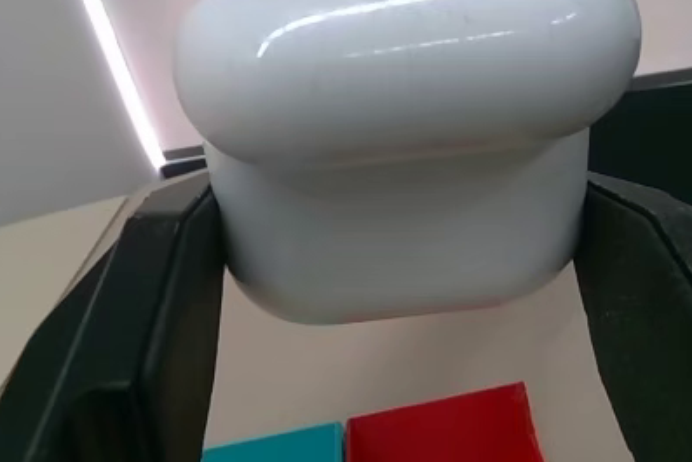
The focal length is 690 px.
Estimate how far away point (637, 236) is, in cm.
7.7
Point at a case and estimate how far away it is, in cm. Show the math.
Pixel: (407, 157)
Opposite edges: (207, 160), (591, 123)
Size in pixels = √((591 - 207)² + (160 - 123)²) = 386 px
Real size ≈ 4.4 cm
Depth = focal length · real size / size in pixels = 690 · 4.4 / 386 = 7.9 cm
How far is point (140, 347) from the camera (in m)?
0.06
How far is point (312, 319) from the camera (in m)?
0.09
